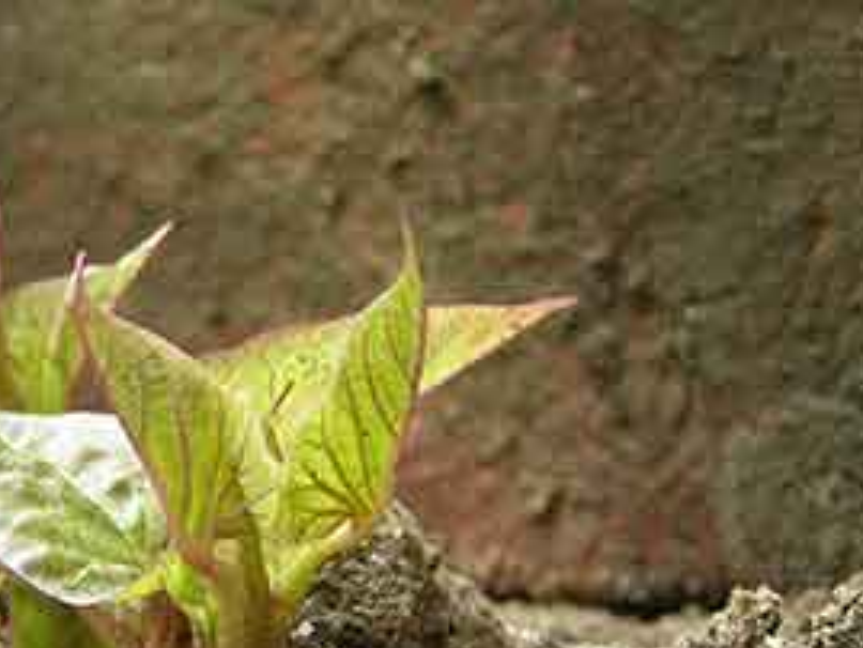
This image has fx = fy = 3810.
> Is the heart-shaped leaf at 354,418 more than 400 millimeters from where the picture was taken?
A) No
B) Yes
A) No
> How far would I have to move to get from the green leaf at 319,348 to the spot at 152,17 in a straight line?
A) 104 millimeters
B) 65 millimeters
A) 104 millimeters
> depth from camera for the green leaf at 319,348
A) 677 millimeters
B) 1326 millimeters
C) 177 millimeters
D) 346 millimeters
D) 346 millimeters
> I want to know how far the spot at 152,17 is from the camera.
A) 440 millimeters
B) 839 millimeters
A) 440 millimeters
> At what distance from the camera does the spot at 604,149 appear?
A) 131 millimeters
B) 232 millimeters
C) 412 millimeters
C) 412 millimeters
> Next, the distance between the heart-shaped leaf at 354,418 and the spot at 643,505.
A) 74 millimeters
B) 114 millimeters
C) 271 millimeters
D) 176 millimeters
B) 114 millimeters
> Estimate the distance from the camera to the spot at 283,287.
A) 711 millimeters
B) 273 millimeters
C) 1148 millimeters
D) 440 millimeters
D) 440 millimeters
